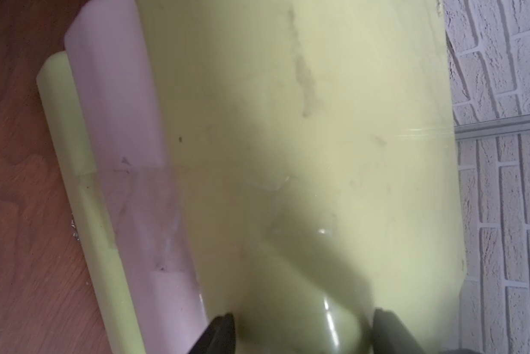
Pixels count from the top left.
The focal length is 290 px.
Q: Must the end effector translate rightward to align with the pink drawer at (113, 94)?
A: No
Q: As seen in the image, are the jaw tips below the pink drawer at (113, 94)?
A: Yes.
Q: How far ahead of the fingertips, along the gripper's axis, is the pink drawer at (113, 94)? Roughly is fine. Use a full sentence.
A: The approach-axis offset between the TCP and the pink drawer at (113, 94) is 0.06 m.
